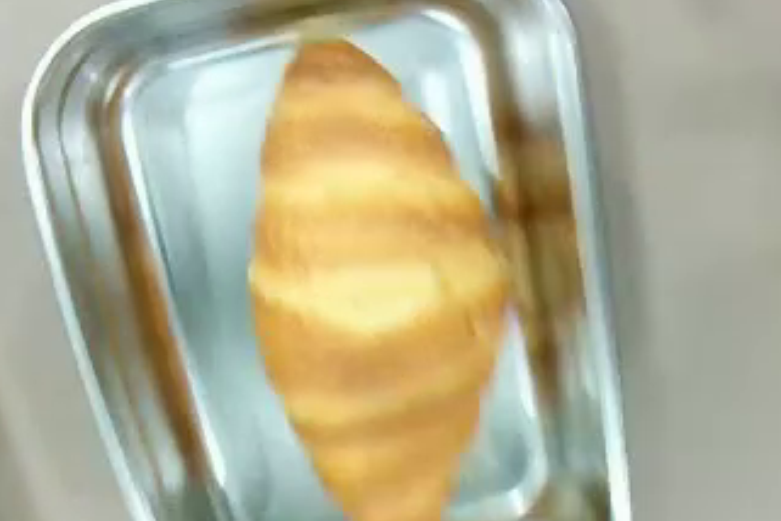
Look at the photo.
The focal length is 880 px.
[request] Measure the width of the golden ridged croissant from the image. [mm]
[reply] About 66 millimetres
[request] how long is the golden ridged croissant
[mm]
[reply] About 121 millimetres
